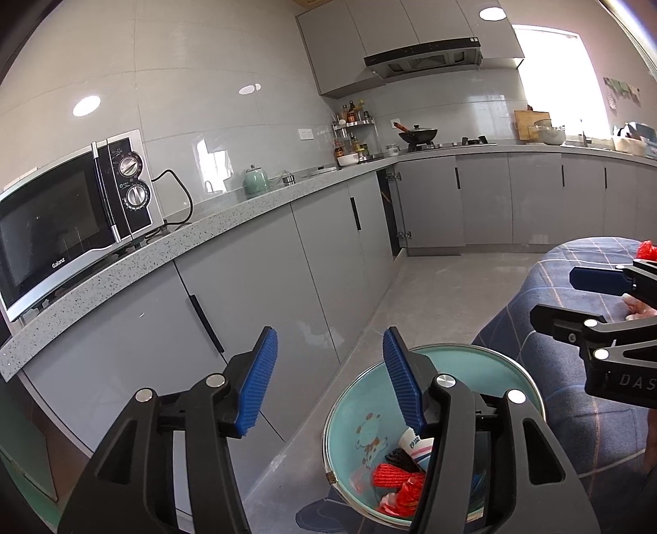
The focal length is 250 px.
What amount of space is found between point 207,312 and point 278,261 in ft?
0.827

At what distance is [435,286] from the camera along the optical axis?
57.93 inches

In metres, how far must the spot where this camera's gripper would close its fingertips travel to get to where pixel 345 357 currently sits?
0.970

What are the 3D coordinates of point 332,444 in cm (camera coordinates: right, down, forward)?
(0.4, 17.1, 20.6)

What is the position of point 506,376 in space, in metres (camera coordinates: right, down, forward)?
(0.200, 0.120, 0.215)

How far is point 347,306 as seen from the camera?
1035 mm

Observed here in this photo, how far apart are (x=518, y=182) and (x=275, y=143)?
5.385 ft

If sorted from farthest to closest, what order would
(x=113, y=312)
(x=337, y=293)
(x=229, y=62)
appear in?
(x=229, y=62), (x=337, y=293), (x=113, y=312)

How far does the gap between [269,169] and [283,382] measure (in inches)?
47.79

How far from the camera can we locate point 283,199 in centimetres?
66.3

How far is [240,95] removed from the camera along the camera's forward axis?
1.167 meters

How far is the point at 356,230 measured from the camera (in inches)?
43.44

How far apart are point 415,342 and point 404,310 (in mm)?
261

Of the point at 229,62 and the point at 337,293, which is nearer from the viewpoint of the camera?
the point at 337,293

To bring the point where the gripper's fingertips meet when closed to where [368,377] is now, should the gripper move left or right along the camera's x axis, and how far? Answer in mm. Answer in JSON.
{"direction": "right", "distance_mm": 47}

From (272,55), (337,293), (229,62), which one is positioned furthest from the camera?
(272,55)

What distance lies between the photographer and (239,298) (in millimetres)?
568

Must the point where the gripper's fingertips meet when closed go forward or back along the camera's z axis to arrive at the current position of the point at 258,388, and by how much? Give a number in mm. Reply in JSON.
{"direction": "back", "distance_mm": 43}

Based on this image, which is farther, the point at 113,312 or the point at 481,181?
the point at 481,181

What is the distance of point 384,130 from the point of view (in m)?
2.045

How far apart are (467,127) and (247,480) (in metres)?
2.609

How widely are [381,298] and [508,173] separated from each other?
121.9cm

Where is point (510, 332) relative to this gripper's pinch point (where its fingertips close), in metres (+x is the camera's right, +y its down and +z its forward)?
(0.254, 0.052, 0.149)

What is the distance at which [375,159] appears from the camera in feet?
6.918

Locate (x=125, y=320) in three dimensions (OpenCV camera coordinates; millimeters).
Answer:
(-354, 88, 332)

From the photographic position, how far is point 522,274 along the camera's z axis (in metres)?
1.276

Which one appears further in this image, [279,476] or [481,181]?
[481,181]
